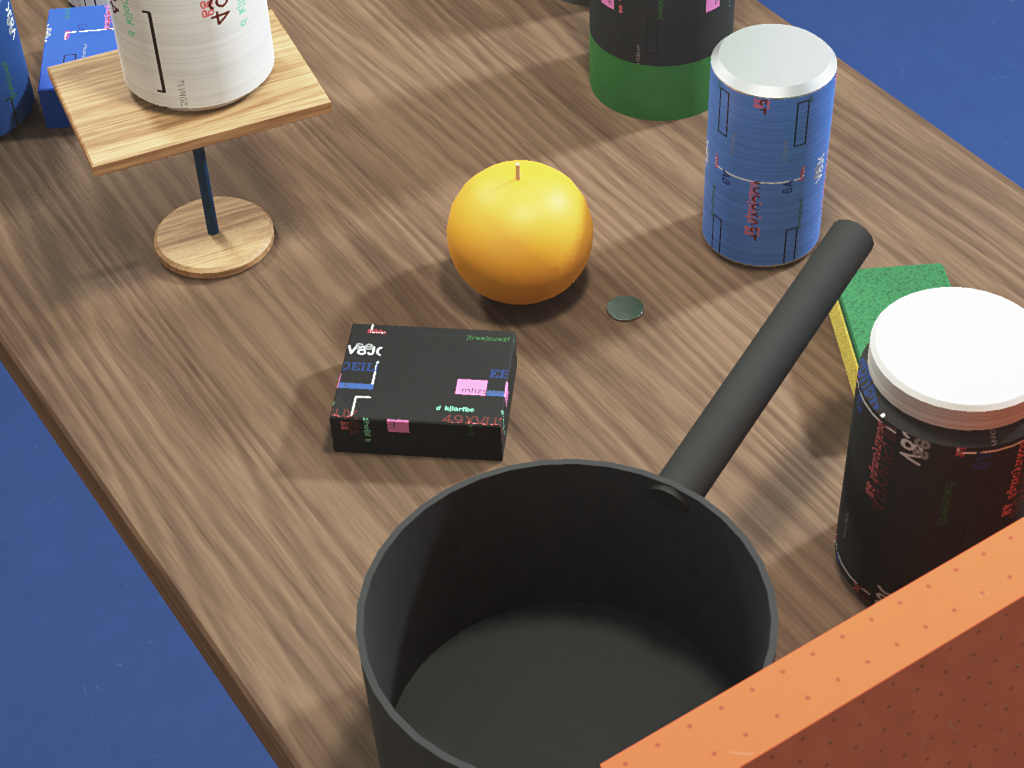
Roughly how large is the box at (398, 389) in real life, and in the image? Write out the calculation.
Actual size ≈ 8.9 cm
Edges: (337, 386), (511, 396)
Apparent size = √((511 − 337)² + (396 − 386)²) = 174 px
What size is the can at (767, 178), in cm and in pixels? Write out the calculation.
Actual size ≈ 13.3 cm
Edges: (763, 267), (775, 24)
Apparent size = √((775 − 763)² + (267 − 24)²) = 243 px
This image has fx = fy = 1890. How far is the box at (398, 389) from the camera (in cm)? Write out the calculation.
Distance from the camera = focal length × actual size / apparent size = 1890 × 8.9 / 174 = 96.7 cm
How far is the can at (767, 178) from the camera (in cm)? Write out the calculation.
Distance from the camera = focal length × actual size / apparent size = 1890 × 13.3 / 243 = 103.4 cm
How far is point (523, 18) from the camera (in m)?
1.241
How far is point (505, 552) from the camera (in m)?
0.852
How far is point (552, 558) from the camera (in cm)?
86.1
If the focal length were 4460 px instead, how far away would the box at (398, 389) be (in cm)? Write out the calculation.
Distance from the camera = focal length × actual size / apparent size = 4460 × 8.9 / 174 = 228.1 cm
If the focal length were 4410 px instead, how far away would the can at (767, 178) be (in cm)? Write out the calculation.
Distance from the camera = focal length × actual size / apparent size = 4410 × 13.3 / 243 = 241.4 cm
